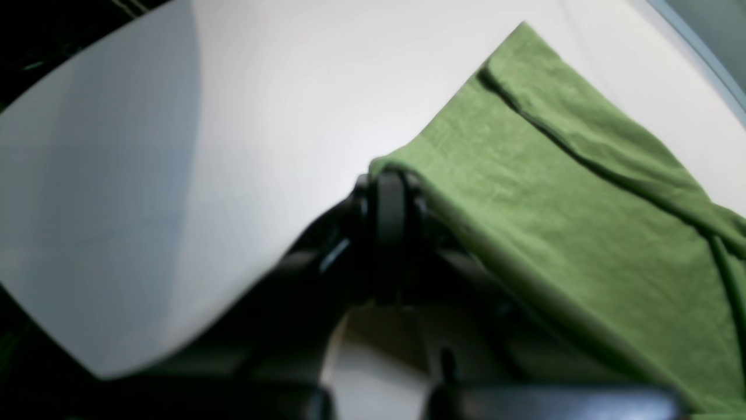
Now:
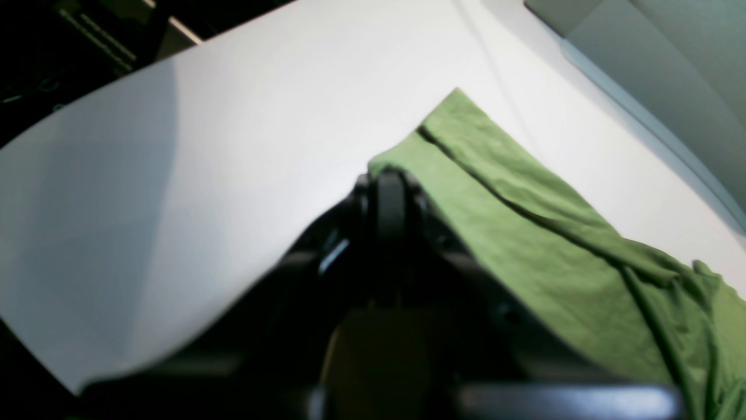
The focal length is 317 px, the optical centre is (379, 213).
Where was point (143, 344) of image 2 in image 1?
[181, 326]
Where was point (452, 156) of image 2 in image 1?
[516, 107]
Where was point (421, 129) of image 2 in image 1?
[481, 74]
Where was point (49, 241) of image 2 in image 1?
[70, 210]
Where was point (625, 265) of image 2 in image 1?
[714, 234]
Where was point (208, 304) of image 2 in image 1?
[248, 281]
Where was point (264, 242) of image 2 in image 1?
[306, 210]
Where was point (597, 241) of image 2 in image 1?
[688, 206]
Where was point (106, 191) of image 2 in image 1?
[127, 152]
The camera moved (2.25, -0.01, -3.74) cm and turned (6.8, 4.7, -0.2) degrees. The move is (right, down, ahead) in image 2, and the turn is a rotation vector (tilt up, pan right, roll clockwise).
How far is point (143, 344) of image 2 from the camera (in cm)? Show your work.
In image 1: (181, 326)
Lens distortion: small
Corrected for the turn = (181, 326) rotated by (-6.8, -4.7, 0.2) degrees = (130, 378)
Parallax in y = 378 − 344 = 34 px
Pixels from centre = 378 − 213 = 165 px
Depth = (focal length × move down − pixels from centre × move ahead) / parallax = (317 × (-0.01) − 165 × (-3.74)) / 34 = (-3.17 − (-617.1)) / 34 = 613.93 / 34 = 18.1 cm
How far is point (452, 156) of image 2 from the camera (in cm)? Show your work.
In image 1: (516, 107)
Lens distortion: small
Corrected for the turn = (516, 107) rotated by (-6.8, -4.7, 0.2) degrees = (483, 150)
Parallax in x = 483 − 452 = 31 px
Pixels from centre = 483 − 379 = 104 px
Depth = (focal length × move right − pixels from centre × move ahead) / parallax = (317 × 2.25 − 104 × (-3.74)) / 31 = (713.25 − (-388.96)) / 31 = 1102.21 / 31 = 35.6 cm
